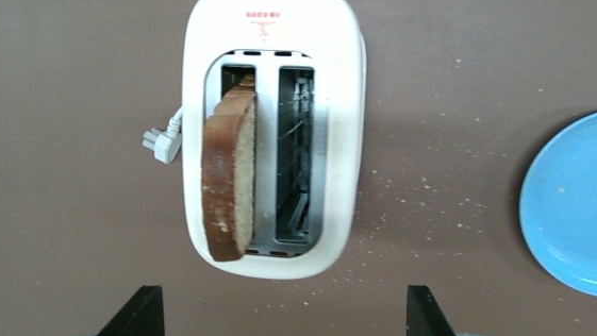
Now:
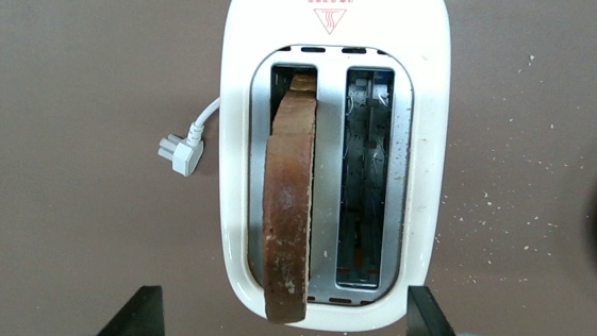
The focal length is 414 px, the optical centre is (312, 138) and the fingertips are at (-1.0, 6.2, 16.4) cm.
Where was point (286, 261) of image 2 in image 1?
[218, 206]
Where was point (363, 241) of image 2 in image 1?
[301, 210]
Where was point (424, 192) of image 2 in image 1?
[339, 164]
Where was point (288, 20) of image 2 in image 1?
[232, 30]
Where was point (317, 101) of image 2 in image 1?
[256, 93]
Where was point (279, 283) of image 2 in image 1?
[214, 223]
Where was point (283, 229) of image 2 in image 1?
[215, 181]
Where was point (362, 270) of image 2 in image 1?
[300, 232]
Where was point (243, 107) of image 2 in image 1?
[199, 99]
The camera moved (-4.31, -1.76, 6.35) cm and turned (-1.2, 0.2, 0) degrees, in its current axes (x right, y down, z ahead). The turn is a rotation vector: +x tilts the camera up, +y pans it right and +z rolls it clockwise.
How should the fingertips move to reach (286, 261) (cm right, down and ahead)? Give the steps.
Match in image 1: (218, 206)
Lens distortion: small
Without the rotation = (218, 206) rotated by (1.2, -0.2, 0) degrees = (217, 197)
Disparity in x = 217 - 286 = -69 px
Pixels from centre = 217 - 312 = -95 px
Depth = (focal length * move right - pixels from centre * move ahead) / disparity = (414 * (-4.31) - (-95) * 6.35) / (-69) = (-1784.34 - (-603.25)) / (-69) = -1181.09 / (-69) = 17.1 cm
Right of the camera = (x - centre x) * depth / focal length = (286 - 312) * 17.1 / 414 = -1.1 cm
Down from the camera = (y - centre y) * depth / focal length = (261 - 138) * 17.1 / 414 = 5.1 cm
From the fingertips = (right, down, depth) - fingertips = (-1.1, 5.1, 17.1) - (-1.0, 6.2, 16.4) = (-0.1, -1.1, 0.7) cm
Would closing now pinch that exact spot? maybe
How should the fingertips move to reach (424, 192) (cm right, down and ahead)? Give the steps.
Match in image 1: (339, 164)
Lens distortion: small
Without the rotation = (339, 164) rotated by (1.2, -0.2, 0) degrees = (338, 155)
Disparity in x = 338 - 424 = -86 px
Pixels from centre = 338 - 312 = 26 px
Depth = (focal length * move right - pixels from centre * move ahead) / disparity = (414 * (-4.31) - 26 * 6.35) / (-86) = (-1784.34 - 165.1) / (-86) = -1949.44 / (-86) = 22.7 cm
Right of the camera = (x - centre x) * depth / focal length = (424 - 312) * 22.7 / 414 = 6.1 cm
Down from the camera = (y - centre y) * depth / focal length = (192 - 138) * 22.7 / 414 = 3.0 cm
From the fingertips = (right, down, depth) - fingertips = (6.1, 3.0, 22.7) - (-1.0, 6.2, 16.4) = (7.1, -3.2, 6.3) cm
Would closing now pinch that exact spot? no
